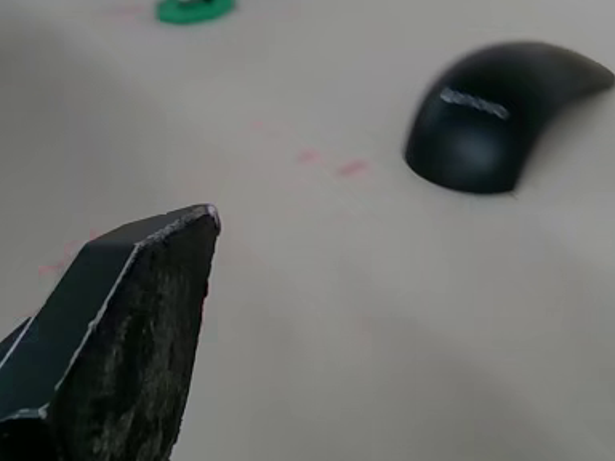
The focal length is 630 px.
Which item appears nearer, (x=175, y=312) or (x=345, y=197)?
(x=175, y=312)

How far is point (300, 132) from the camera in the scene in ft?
0.886

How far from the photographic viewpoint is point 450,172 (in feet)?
0.751

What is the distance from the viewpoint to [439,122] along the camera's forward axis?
233mm

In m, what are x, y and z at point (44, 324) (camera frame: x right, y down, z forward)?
(-0.026, 0.009, 0.067)

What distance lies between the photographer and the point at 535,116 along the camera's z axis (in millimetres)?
222

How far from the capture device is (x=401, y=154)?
0.830 feet

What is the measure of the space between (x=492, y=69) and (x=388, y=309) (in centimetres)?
10.9

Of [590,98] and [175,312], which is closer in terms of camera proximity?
[175,312]

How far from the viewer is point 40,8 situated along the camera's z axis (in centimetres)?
40.6

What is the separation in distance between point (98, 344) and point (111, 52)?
0.313 metres

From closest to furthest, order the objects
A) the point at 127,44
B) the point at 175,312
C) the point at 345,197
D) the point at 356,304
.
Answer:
the point at 175,312 → the point at 356,304 → the point at 345,197 → the point at 127,44

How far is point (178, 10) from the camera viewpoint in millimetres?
374

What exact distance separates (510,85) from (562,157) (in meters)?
0.038

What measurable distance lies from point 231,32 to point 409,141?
15.7 centimetres

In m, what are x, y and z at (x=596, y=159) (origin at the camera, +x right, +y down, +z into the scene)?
(0.113, -0.028, 0.236)

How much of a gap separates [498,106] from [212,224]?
0.505ft

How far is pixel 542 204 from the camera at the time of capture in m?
0.220

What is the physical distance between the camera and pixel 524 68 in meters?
0.235

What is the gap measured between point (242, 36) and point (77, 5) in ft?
0.420

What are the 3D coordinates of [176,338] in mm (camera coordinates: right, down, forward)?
(-17, 14, 86)

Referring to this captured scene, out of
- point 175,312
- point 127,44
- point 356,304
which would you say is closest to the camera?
point 175,312
